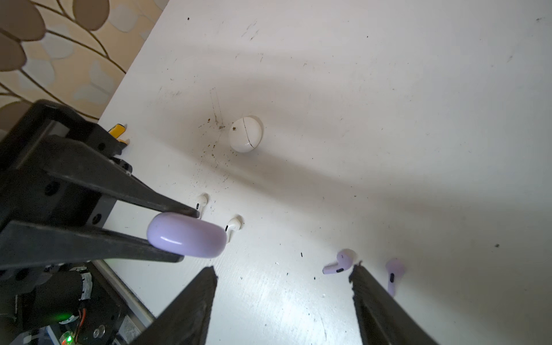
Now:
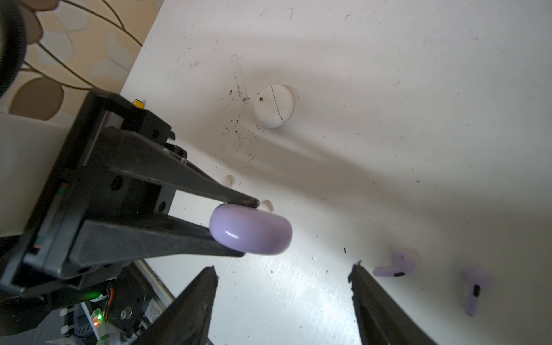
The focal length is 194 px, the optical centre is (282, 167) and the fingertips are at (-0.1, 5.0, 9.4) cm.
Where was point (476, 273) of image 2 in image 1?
[394, 265]
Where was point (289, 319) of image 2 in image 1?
[256, 319]
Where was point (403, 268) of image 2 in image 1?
[343, 265]
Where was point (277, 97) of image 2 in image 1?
[247, 127]
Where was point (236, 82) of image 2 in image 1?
[213, 112]
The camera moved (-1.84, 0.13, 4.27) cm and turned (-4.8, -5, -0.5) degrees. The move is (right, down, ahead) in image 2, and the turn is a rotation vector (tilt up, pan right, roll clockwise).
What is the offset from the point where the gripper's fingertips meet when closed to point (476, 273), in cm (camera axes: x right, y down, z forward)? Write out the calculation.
Match in image 1: (394, 265)
Lens distortion: small
Corrected for the turn = (394, 265) rotated by (4.8, 5, 0.5) degrees = (412, 251)
Disparity in x = 412 − 476 = -64 px
Pixels from centre = 412 − 282 = 130 px
Depth = (focal length × move right − pixels from centre × move ahead) / disparity = (194 × (-1.84) − 130 × 4.27) / (-64) = (-356.96 − 555.1) / (-64) = -912.06 / (-64) = 14.3 cm
Right of the camera ≈ 14.4 cm
Down from the camera ≈ 7.5 cm
From the fingertips = (right, down, depth) − fingertips = (14.4, 7.5, 14.3) − (-0.1, 5.0, 9.4) = (14.5, 2.5, 4.9) cm
Between the fingers? no
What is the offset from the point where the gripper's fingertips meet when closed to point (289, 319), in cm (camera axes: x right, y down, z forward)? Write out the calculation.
Match in image 1: (256, 319)
Lens distortion: small
Corrected for the turn = (256, 319) rotated by (4.8, 5, 0.5) degrees = (273, 293)
Disparity in y = 293 − 319 = -26 px
Pixels from centre = 293 − 167 = 126 px
Depth = (focal length × move down − pixels from centre × move ahead) / disparity = (194 × 0.13 − 126 × 4.27) / (-26) = (25.22 − 538.02) / (-26) = -512.8 / (-26) = 19.7 cm
Right of the camera ≈ 0.7 cm
Down from the camera ≈ 14.6 cm
From the fingertips = (right, down, depth) − fingertips = (0.7, 14.6, 19.7) − (-0.1, 5.0, 9.4) = (0.8, 9.6, 10.3) cm
Between the fingers? no
